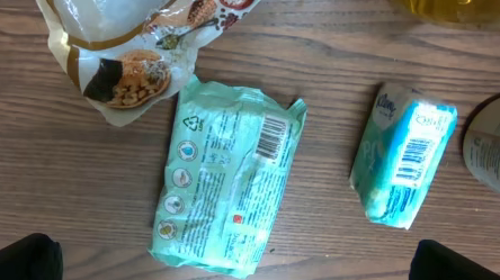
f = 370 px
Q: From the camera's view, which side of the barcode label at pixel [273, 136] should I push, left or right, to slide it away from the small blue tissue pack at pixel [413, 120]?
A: right
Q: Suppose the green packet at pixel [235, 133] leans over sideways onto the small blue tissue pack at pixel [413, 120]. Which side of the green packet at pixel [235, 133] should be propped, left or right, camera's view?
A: right
